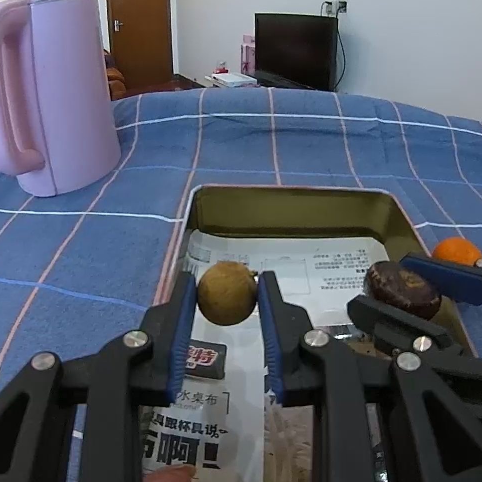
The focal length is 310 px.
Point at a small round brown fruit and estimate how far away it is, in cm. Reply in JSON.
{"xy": [228, 289], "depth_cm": 11.3}
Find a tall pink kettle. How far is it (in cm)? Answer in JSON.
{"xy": [41, 87], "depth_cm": 23.4}
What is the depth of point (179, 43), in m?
3.779
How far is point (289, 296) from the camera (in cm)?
18.9
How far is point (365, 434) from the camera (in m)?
0.044
